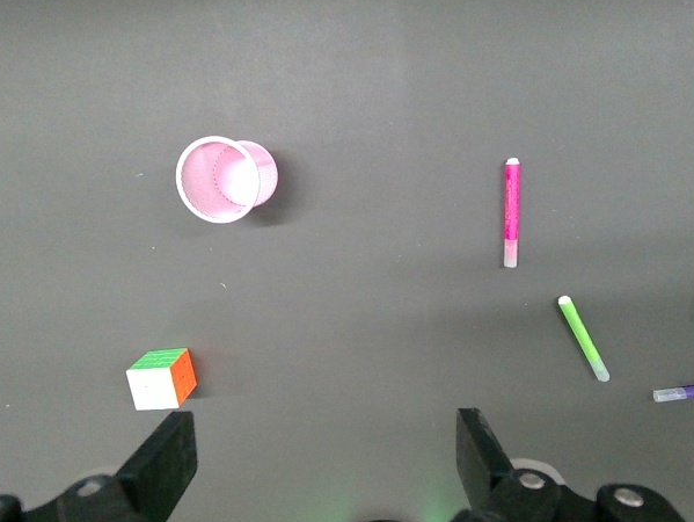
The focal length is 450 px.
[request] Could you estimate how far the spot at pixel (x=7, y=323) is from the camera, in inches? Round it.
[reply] around 26 in
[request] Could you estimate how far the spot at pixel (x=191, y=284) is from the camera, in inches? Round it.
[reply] around 24 in
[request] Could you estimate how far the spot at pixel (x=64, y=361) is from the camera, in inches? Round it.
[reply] around 26 in
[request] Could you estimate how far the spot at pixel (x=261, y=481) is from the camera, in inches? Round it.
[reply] around 27 in
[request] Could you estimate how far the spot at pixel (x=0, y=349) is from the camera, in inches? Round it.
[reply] around 27 in
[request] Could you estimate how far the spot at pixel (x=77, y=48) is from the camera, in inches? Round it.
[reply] around 22 in
